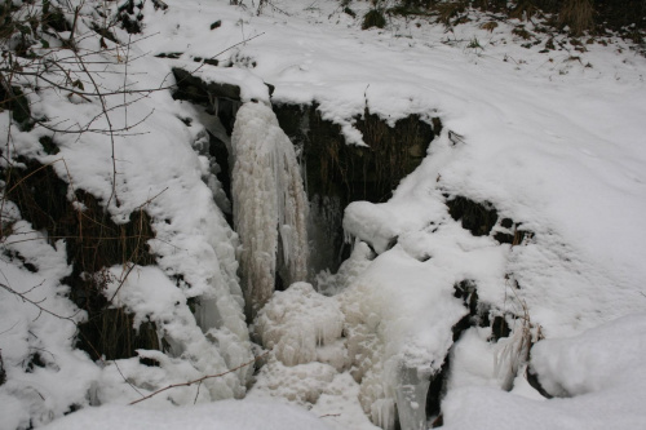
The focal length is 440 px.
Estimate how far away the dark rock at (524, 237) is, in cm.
324.2
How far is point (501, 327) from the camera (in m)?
3.03
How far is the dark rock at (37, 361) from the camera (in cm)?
227.3
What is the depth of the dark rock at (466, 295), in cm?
316.4
